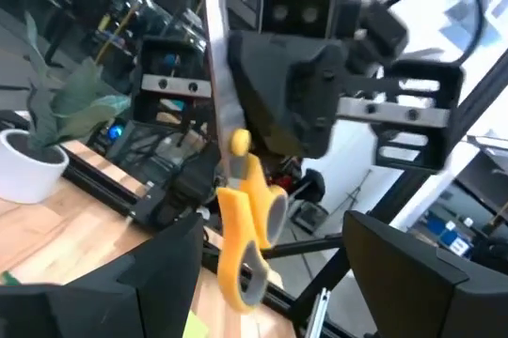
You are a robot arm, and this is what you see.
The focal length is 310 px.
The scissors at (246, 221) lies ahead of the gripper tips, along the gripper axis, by 3.1 centimeters.
